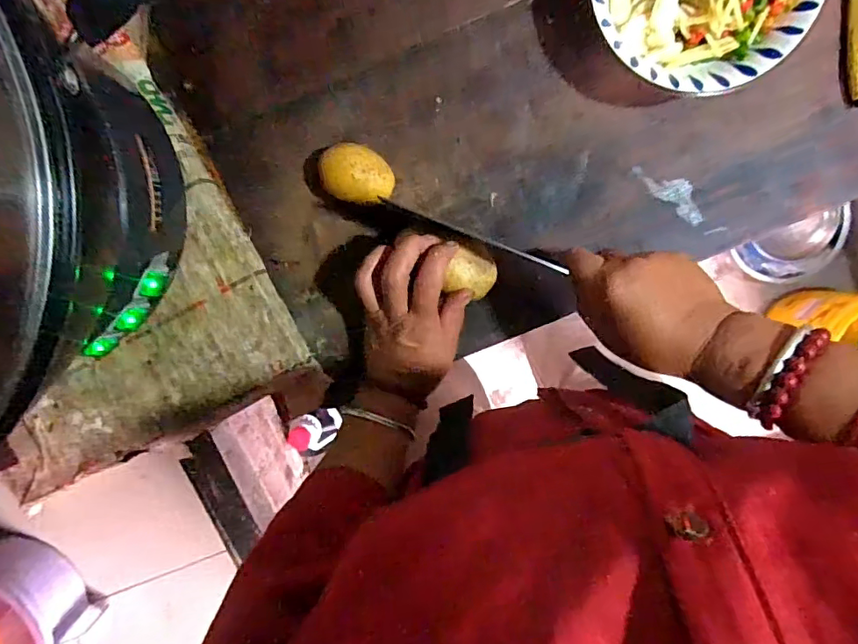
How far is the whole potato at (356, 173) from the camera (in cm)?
44.7
